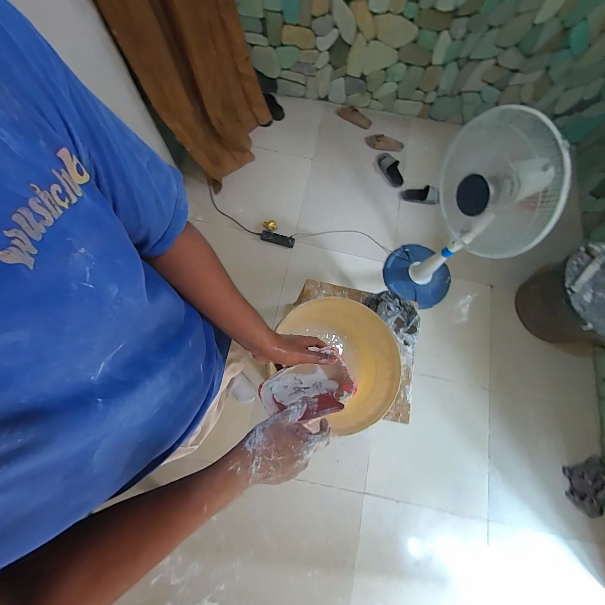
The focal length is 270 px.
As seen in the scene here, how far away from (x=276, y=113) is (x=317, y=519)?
2370 millimetres

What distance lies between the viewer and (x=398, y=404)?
0.939m

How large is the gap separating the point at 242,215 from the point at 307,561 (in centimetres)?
187.6

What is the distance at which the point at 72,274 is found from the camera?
0.577 ft

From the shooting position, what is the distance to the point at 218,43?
1204 mm

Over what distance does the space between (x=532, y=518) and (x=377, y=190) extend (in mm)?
1924

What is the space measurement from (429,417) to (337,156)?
5.560ft

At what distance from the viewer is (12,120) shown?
14.7cm

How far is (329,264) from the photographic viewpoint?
1.557m

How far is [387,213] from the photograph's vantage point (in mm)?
1740

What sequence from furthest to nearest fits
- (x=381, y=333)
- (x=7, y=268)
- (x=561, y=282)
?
(x=561, y=282), (x=381, y=333), (x=7, y=268)

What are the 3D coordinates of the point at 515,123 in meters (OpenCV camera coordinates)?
(0.620, -0.520, 0.771)

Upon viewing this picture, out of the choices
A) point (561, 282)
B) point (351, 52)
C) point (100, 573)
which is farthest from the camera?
point (351, 52)

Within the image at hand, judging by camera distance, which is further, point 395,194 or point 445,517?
point 395,194

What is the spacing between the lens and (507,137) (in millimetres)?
816

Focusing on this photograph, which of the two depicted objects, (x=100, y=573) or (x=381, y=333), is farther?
(x=381, y=333)

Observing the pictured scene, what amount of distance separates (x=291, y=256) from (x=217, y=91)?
0.889 meters

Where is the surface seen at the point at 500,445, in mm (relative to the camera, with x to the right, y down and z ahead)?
(1016, 730, 1358)

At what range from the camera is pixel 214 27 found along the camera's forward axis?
3.761 ft

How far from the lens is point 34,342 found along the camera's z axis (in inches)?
6.43

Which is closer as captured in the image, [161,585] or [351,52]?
[161,585]

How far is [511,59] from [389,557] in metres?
2.758

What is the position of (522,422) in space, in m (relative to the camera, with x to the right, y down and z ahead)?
(1.149, 0.630, 1.386)
